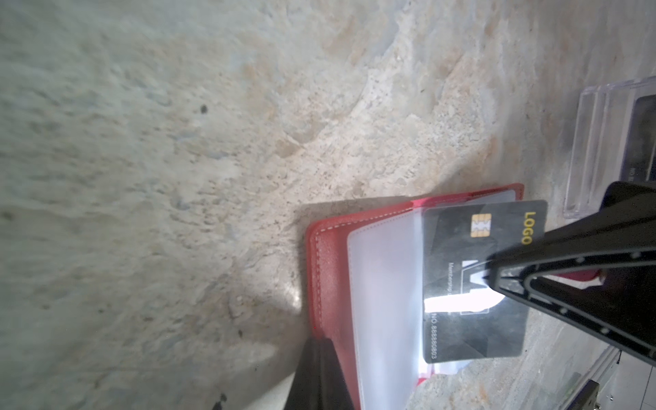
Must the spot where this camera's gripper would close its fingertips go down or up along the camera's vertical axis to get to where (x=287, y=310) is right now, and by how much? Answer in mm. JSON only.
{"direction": "up", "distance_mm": 18}

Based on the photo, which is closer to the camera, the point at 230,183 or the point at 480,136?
the point at 230,183

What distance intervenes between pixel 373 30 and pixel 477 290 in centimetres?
12.9

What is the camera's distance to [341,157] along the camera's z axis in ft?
0.286

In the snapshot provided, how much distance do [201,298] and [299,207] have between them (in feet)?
0.134

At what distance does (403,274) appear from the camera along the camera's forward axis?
11.5 centimetres

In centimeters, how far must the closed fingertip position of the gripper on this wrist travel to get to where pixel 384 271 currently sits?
4.4

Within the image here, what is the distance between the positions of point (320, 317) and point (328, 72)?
0.085m

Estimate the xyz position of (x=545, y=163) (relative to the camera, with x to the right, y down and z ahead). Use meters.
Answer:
(0.179, -0.039, 0.179)

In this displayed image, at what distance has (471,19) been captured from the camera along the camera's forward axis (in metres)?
0.112

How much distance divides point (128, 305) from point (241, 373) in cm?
4.2

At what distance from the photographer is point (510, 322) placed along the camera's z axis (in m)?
0.130

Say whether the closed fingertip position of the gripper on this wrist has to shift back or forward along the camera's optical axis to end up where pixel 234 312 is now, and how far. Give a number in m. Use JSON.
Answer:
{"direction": "back", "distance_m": 0.018}

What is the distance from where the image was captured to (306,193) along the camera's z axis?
8.2 centimetres

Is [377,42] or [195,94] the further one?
[377,42]

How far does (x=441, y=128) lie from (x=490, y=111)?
0.046m

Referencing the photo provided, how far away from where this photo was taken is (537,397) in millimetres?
258

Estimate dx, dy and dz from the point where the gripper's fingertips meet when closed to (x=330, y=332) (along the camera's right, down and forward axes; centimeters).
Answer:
(0.6, -0.6, 0.1)

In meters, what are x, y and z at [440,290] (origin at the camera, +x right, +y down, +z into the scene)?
(0.067, 0.038, 0.125)

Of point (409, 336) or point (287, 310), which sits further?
point (409, 336)

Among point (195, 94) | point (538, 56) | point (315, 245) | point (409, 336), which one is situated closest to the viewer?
point (195, 94)

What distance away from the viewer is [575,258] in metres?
0.115

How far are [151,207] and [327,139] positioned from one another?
5.8 centimetres

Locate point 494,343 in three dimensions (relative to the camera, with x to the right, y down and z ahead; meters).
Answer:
(0.102, 0.068, 0.132)

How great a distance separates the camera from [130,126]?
0.056 meters

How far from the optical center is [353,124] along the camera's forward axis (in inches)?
3.45

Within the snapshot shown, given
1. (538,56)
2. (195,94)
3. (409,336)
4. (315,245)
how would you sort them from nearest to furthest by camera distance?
(195,94)
(315,245)
(409,336)
(538,56)
